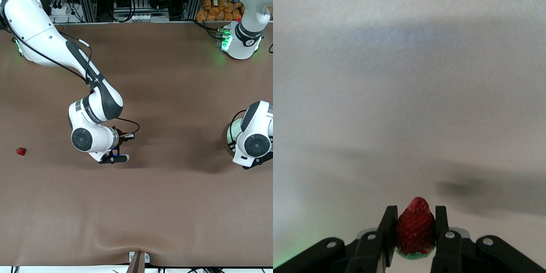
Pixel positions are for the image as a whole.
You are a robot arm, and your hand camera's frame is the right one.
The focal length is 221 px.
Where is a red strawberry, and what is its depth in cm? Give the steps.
Position in the image: (416, 230)
Edges: (416, 197), (416, 258)
Size in pixels = 258 - 197 = 61 px
Physical size ≈ 3.7 cm
Depth = focal length × physical size / size in pixels = 221 × 3.7 / 61 = 13.4 cm
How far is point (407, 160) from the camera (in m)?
0.186
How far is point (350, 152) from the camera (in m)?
0.202
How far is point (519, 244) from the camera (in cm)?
18.7
